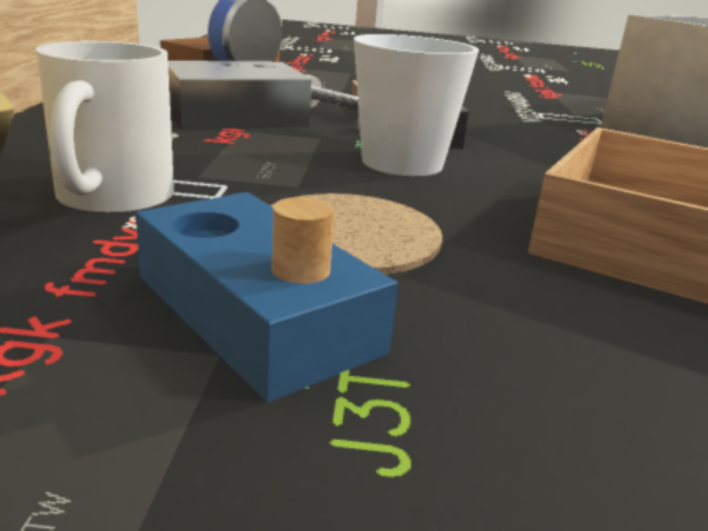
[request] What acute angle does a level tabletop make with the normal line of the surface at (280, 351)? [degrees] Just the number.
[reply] 0
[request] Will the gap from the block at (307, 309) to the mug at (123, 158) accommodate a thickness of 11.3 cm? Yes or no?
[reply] no
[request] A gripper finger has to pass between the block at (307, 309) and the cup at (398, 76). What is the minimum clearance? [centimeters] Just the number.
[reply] 15.4
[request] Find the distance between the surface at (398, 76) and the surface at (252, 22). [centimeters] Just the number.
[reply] 35.3
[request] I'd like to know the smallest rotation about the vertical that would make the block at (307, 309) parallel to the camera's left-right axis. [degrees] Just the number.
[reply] 51
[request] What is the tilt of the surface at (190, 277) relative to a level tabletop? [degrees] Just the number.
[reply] 90
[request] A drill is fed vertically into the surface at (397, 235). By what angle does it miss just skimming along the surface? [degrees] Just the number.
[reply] 90
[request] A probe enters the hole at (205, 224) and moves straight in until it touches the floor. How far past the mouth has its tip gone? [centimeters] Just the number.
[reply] 0.8
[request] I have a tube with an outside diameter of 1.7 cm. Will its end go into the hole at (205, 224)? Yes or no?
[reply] yes
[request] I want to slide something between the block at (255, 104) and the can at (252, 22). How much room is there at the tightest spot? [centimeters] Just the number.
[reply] 12.8
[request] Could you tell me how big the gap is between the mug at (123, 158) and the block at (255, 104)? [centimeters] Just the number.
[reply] 10.7
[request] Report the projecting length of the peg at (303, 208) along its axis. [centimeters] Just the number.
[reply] 2.4
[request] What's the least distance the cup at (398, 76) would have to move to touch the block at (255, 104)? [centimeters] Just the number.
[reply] 7.4
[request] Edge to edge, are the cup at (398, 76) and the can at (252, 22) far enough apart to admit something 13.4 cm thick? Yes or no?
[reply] yes
